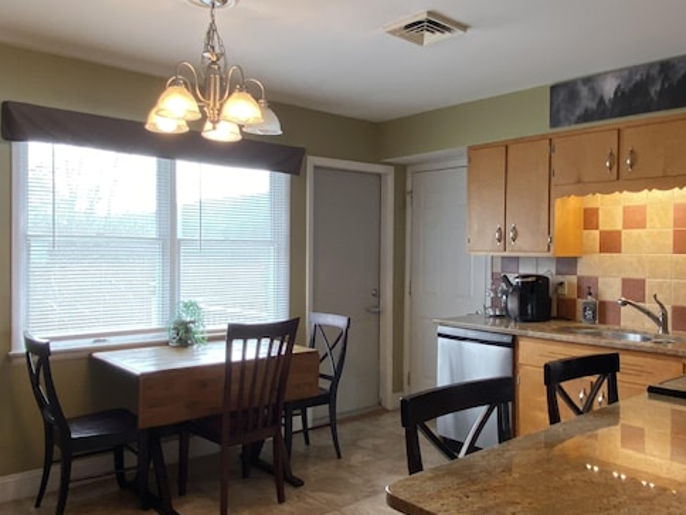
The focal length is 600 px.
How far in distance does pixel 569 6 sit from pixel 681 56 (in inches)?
39.0

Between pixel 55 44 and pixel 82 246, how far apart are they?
1099 mm

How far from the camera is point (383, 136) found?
4.94m

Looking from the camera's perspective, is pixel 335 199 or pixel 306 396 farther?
pixel 335 199

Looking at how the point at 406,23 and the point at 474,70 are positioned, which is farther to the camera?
the point at 474,70

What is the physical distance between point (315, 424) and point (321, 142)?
2.17m

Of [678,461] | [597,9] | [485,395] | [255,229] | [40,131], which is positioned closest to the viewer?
[678,461]

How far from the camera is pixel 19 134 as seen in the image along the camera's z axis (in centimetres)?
324

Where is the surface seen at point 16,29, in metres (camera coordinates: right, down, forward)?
(-1.62, -1.13, 3.06)

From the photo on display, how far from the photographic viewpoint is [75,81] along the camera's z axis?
3.48 metres

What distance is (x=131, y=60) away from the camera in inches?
137

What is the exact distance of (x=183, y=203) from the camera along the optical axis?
3.94m

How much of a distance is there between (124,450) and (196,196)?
163 cm

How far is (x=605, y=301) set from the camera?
3.71 metres

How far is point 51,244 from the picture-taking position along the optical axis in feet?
11.3

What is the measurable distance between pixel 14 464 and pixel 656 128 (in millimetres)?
3960

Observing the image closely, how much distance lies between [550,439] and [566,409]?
2.10m

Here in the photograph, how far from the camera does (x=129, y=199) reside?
371 centimetres

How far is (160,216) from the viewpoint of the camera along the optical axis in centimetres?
384

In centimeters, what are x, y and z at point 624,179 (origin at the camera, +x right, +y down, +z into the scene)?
(161, -45, 334)

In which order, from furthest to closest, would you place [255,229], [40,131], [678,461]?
1. [255,229]
2. [40,131]
3. [678,461]

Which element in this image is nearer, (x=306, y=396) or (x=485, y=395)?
(x=485, y=395)

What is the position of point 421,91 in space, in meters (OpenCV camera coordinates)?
(0.54, -1.12, 4.03)
